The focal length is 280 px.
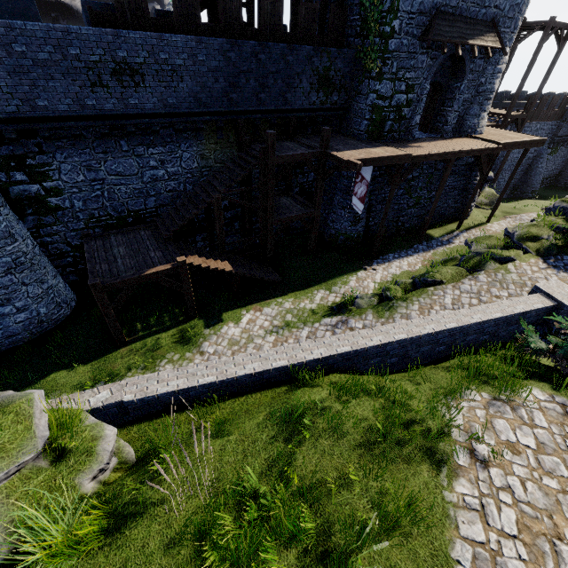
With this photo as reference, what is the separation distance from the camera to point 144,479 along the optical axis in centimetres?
427

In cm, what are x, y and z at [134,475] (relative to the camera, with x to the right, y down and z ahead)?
(-230, 294, 437)

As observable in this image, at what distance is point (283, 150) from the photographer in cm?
1380

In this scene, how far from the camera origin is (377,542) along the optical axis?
3.67m

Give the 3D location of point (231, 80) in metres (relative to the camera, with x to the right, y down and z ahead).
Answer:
(-2.38, -9.18, 12.80)

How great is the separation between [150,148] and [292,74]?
25.7 feet

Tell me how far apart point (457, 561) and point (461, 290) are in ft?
36.0

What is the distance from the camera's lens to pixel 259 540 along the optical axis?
150 inches

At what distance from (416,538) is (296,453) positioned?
6.25ft

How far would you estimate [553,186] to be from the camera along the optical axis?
3597cm

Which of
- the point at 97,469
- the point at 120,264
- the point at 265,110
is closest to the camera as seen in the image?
the point at 97,469

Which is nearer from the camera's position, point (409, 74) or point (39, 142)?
point (39, 142)

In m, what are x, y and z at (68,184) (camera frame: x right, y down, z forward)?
(-9.22, -4.28, 12.17)

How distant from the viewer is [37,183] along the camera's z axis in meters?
11.6

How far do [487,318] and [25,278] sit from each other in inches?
617

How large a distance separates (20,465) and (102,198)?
483 inches

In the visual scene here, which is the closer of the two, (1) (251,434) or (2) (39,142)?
(1) (251,434)

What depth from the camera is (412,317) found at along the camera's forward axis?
38.9 feet

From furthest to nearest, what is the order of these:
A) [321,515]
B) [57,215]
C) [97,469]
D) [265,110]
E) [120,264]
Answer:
[265,110], [57,215], [120,264], [97,469], [321,515]

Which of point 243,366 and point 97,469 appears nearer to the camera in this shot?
point 97,469

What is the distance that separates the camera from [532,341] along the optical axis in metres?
6.98

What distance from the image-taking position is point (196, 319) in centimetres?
1283

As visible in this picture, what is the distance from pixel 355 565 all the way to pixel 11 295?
44.8 feet
